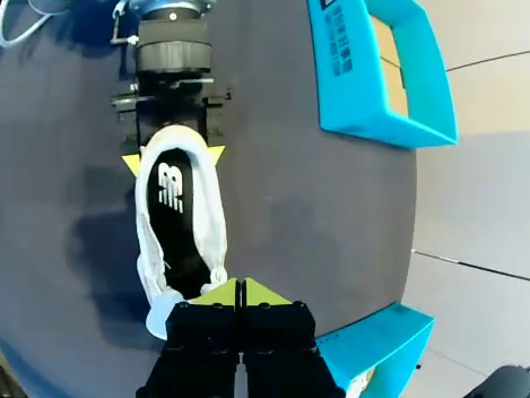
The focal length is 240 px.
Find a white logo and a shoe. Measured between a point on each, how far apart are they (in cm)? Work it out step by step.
White logo: at (170, 174), depth ≈ 26.5 cm
Shoe: at (179, 210), depth ≈ 27.8 cm
Difference in the image plane ≈ 4.3 cm
Depth difference = 27.8 − 26.5 = 1.3 cm
Distance = √(difference in the image plane² + depth difference²) = √(4.3² + 1.3²) = 4.5 cm
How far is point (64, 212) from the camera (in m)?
0.258
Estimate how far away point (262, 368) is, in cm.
6.0
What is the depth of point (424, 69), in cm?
38.7
